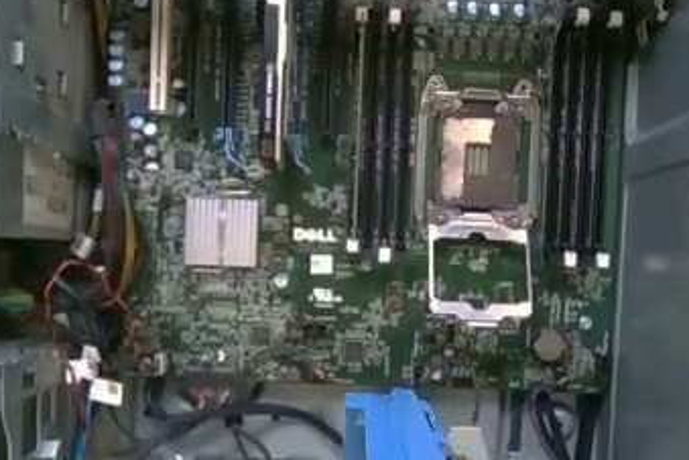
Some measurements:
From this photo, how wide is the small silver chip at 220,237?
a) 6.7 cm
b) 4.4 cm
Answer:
b
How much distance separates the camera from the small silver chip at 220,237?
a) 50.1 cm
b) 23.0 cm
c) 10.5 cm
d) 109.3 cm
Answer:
a
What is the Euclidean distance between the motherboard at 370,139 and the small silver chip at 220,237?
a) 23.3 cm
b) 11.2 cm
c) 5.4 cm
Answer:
b
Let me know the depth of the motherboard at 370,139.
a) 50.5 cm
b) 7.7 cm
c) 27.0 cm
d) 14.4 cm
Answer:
a
